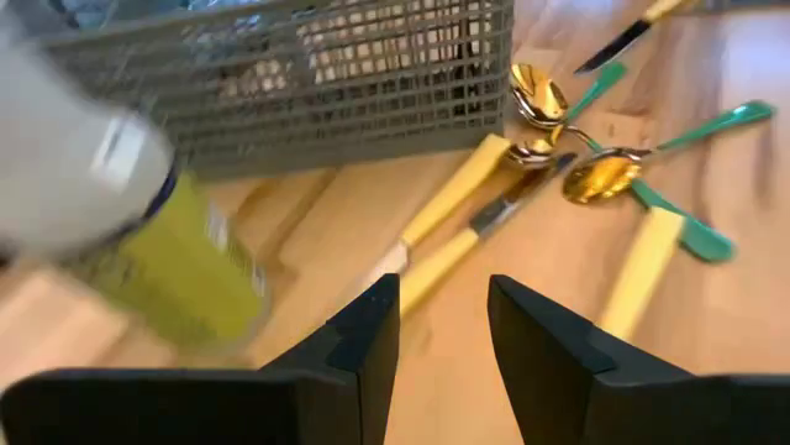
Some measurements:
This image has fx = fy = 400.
* **gripper lateral delta to the caddy at (284, 73) (centimetres):** left 8.9
* **the spray bottle at (162, 249) offset from gripper (L/R) (centimetres):** left 11.2
* **gripper-frame vertical shift to the caddy at (284, 73) (centimetres):** up 6.1
